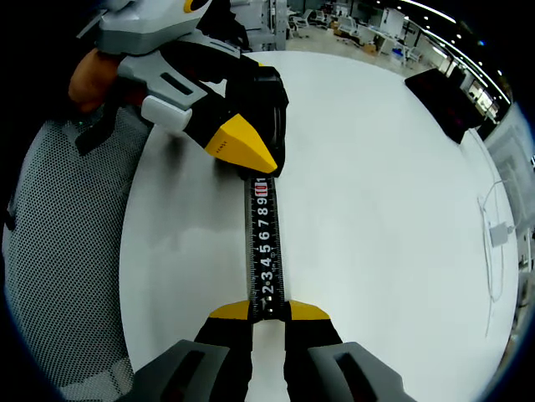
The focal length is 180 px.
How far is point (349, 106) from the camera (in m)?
0.212
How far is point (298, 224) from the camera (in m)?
0.152
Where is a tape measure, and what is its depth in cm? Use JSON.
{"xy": [264, 260], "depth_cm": 12.0}
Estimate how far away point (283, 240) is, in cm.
14.7
